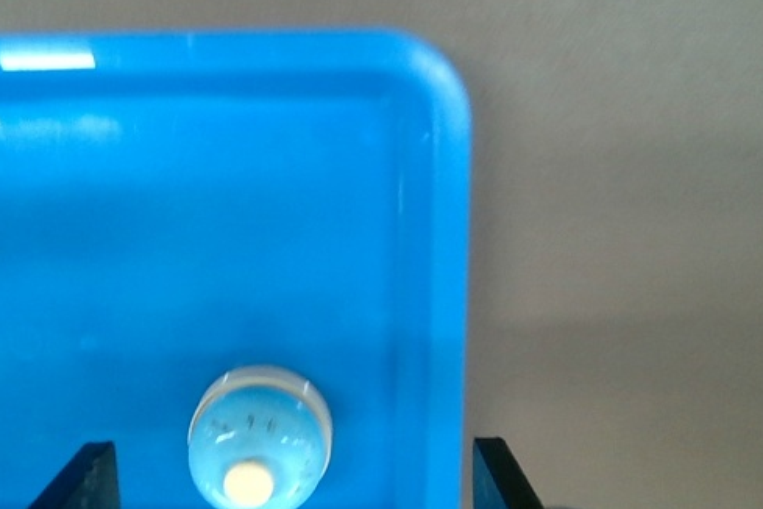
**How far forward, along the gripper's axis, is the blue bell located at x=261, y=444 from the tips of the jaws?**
Estimated 0.077 m.

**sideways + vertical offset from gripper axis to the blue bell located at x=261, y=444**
Go 0.018 m left and 0.036 m down.

